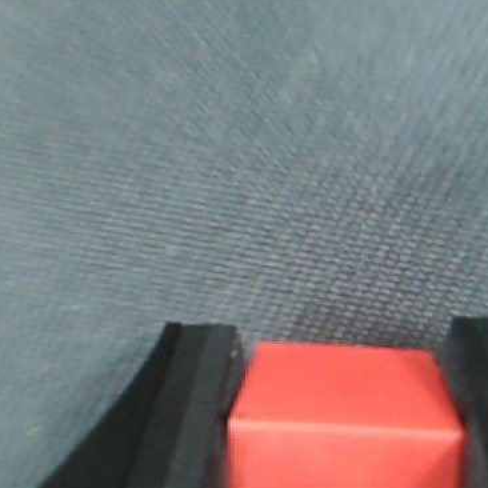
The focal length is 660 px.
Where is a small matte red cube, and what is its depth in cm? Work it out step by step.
Location: (346, 435)
Edge pixels: (228, 435), (463, 435)
Apparent size = 463 − 228 = 235 px
Actual size ≈ 3.3 cm
Depth = focal length × actual size / apparent size = 660 × 3.3 / 235 = 9.3 cm
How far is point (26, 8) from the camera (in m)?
0.132
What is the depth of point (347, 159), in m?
0.132
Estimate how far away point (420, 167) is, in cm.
13.2
